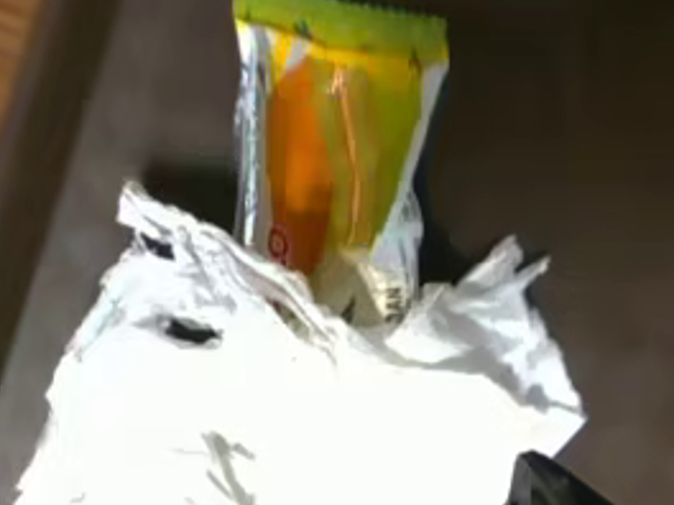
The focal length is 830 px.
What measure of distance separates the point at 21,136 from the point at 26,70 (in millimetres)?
17

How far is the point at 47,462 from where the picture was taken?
183 millimetres

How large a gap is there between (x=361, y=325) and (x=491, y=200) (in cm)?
4.9

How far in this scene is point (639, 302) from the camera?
202mm

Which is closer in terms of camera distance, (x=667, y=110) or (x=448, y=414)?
(x=448, y=414)

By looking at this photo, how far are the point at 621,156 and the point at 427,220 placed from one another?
0.047m

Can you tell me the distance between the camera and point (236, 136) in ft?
0.660

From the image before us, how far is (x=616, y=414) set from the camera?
202mm

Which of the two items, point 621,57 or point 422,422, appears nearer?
point 422,422

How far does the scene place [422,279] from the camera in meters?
0.201

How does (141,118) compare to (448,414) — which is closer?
(448,414)

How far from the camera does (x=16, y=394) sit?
20.0 cm

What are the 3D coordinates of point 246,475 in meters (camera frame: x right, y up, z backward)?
(-0.019, -0.047, -0.175)

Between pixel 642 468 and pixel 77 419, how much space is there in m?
0.129

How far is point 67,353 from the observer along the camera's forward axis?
0.599ft

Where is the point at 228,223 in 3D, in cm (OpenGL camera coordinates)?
(-2.7, 0.7, -20.0)

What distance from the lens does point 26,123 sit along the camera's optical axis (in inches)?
7.78

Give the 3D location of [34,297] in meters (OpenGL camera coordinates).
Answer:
(-0.076, -0.011, -0.200)

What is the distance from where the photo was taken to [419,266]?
0.201m

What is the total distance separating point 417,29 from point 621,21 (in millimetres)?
50

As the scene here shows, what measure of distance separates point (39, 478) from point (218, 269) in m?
0.066
